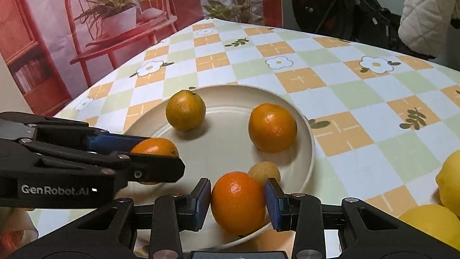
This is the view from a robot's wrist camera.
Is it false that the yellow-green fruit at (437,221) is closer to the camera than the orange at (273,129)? no
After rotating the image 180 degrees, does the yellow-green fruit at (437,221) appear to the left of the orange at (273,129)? yes
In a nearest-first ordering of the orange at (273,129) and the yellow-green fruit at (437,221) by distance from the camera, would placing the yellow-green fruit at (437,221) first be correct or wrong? correct
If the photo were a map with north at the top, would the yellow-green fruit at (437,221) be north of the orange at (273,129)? no
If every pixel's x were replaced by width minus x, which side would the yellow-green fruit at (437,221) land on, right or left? left
